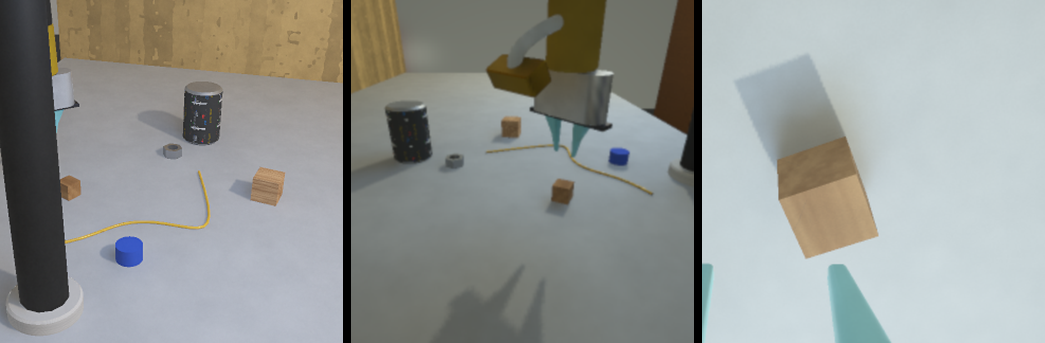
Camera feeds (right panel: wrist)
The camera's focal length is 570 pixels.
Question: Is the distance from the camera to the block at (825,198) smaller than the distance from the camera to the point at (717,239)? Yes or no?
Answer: yes

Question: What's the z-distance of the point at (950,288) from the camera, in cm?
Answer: 25.8 cm, roughly.

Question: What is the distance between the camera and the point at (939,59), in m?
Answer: Somewhere near 0.202 m.

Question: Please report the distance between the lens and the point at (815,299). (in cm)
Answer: I'd say 25.0 cm.

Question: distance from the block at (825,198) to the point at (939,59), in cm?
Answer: The distance is about 6.2 cm.

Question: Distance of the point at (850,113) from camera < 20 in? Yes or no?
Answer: yes

